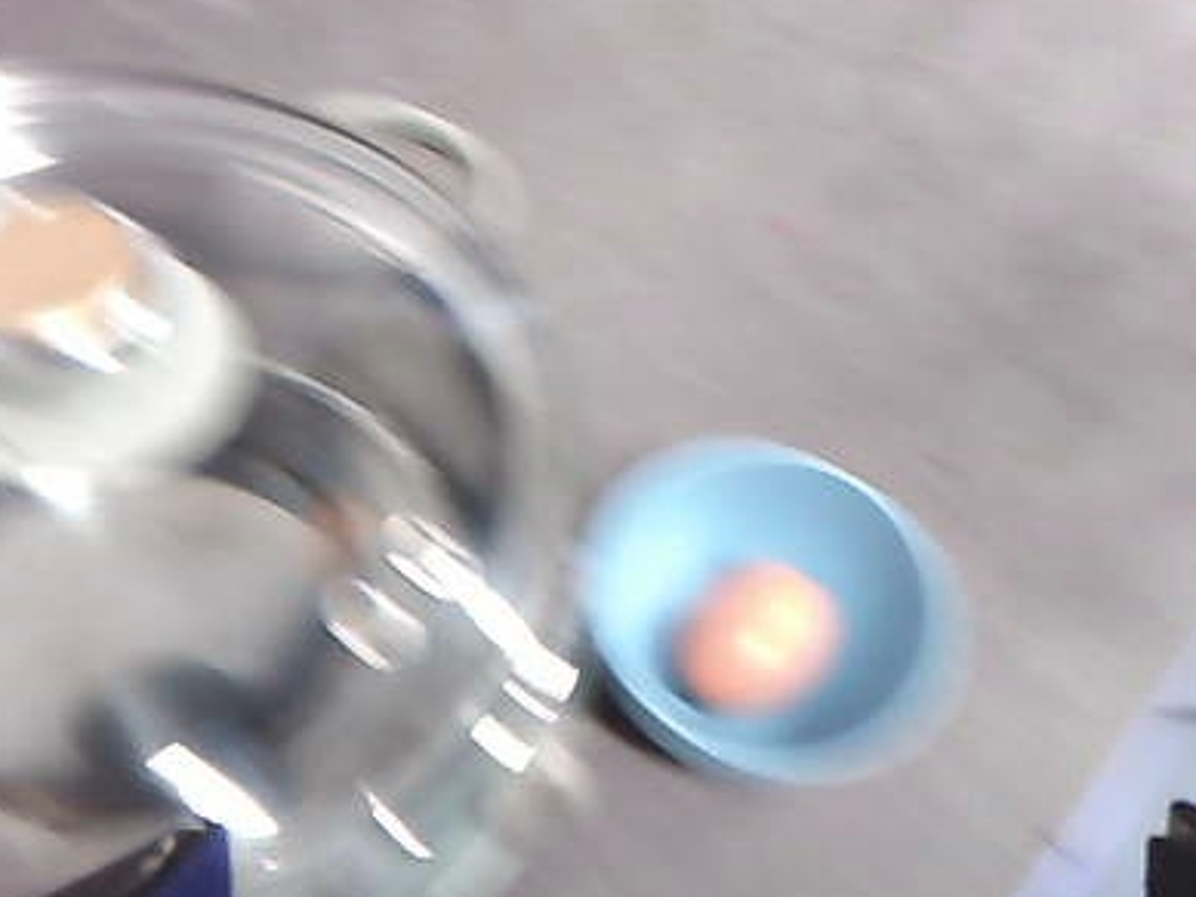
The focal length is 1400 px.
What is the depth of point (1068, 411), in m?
0.594
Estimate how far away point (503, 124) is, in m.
0.606
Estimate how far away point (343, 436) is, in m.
0.449
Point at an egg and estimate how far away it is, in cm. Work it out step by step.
Position in the image: (765, 633)
Endpoints: (708, 591), (809, 692)
Size in the image = √((809 - 708)² + (692 - 591)²) = 143 px
True size ≈ 4.9 cm
Depth = focal length × true size / size in the image = 1400 × 4.9 / 143 = 48.0 cm
